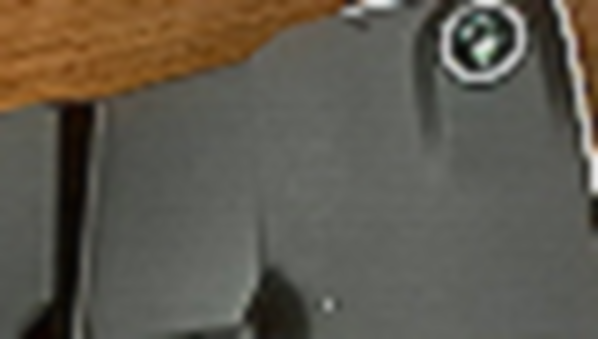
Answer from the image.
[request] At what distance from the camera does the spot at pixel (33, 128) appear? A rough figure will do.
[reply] Approx. 61 cm.
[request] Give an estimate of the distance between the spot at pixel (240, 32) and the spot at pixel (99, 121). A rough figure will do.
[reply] Approx. 16 cm.
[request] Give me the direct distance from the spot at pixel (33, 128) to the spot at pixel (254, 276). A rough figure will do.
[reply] Approx. 26 cm.
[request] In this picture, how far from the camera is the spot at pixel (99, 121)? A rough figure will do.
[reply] Approx. 64 cm.
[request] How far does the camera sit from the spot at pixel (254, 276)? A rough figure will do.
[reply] Approx. 51 cm.
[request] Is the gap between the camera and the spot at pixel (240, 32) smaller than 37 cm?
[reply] No.
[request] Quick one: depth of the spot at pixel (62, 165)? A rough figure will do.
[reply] Approx. 59 cm.
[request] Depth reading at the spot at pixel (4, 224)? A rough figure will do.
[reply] Approx. 60 cm.
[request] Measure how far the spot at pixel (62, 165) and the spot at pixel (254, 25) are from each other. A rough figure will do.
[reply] Approx. 22 cm.
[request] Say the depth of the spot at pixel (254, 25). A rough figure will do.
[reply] Approx. 64 cm.
